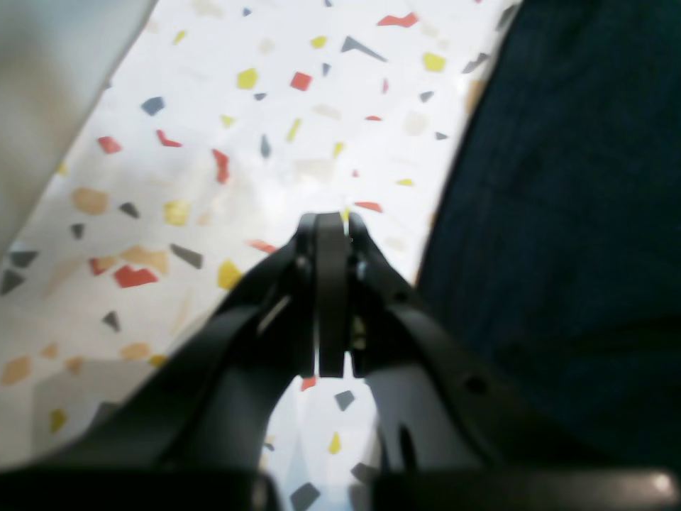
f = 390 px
Input: Check which of the spot at pixel (118, 81) and the spot at pixel (323, 314) is farther from the camera.
Output: the spot at pixel (118, 81)
Input: Check which of the spot at pixel (475, 55) and the spot at pixel (85, 301) is farther from the camera.
Output: the spot at pixel (475, 55)
Input: what depth is the spot at pixel (160, 314) at
Round it.
Output: 16 cm
Input: What is the Euclidean distance between the spot at pixel (115, 179) and the spot at pixel (160, 314)? Round it.
Output: 6 cm
